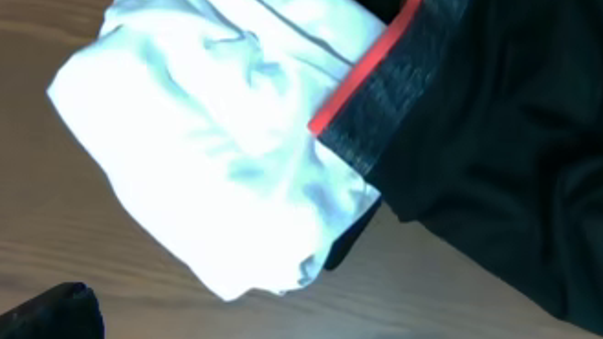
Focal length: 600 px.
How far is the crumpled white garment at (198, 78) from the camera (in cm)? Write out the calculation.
Physical size ≈ 21.3 cm
Endpoints: (107, 7), (367, 210)
Size in the image = sqrt((367 - 107)^2 + (210 - 7)^2) = 330 px
Distance from the camera = focal length * physical size / size in the image = 600 * 21.3 / 330 = 38.7 cm
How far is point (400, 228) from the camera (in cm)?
44.3
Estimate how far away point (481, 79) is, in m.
0.445
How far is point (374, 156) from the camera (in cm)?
35.6
